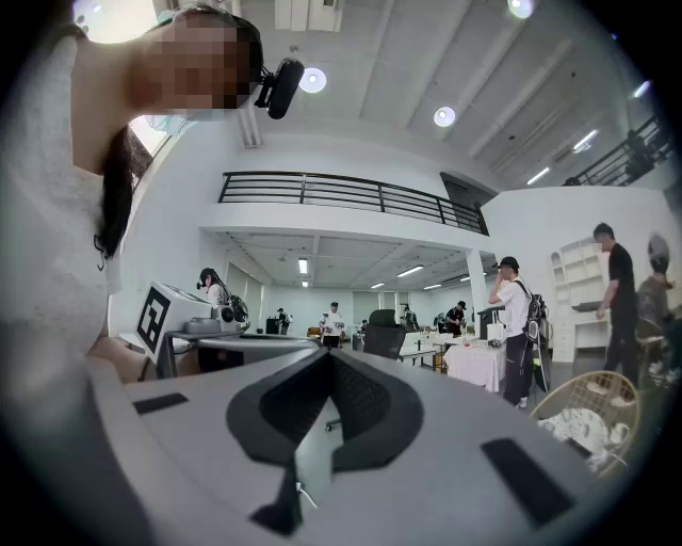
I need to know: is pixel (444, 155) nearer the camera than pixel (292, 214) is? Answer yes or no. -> No
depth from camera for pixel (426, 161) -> 11.7 ft
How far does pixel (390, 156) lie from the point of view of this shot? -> 11.2 ft
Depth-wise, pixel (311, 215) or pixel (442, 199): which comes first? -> Pixel (311, 215)
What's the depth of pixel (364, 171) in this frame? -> 10.6 ft
